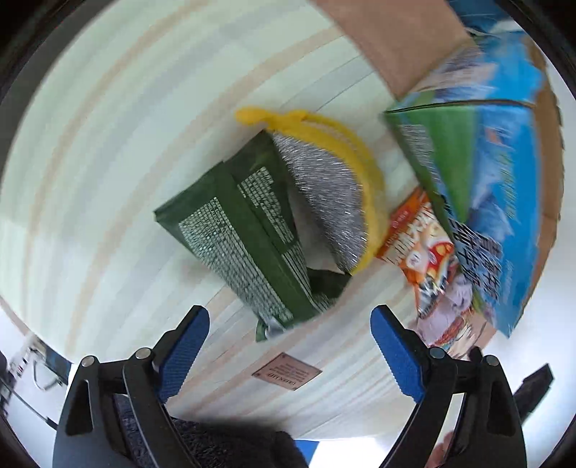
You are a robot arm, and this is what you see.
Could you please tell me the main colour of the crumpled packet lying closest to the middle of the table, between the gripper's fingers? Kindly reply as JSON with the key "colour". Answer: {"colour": "dark green"}
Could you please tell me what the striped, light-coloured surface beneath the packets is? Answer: It is a table top with a pale, wood-like striped pattern.
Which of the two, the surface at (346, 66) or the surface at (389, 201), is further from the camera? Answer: The surface at (389, 201), it's more distant.
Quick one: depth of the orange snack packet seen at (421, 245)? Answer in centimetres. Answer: I'd estimate 14.5 centimetres.
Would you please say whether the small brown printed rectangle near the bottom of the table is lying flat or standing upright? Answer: Lying flat
